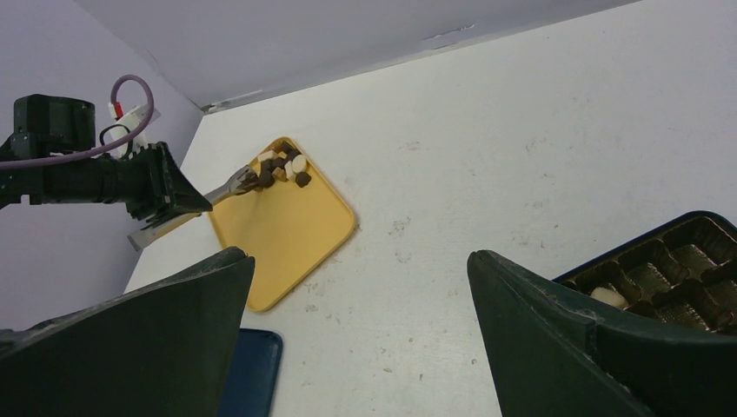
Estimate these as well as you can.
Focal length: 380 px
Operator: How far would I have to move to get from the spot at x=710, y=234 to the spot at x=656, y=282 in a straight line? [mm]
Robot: About 63 mm apart.
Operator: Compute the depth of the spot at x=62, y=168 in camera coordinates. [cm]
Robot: Roughly 41.8 cm.
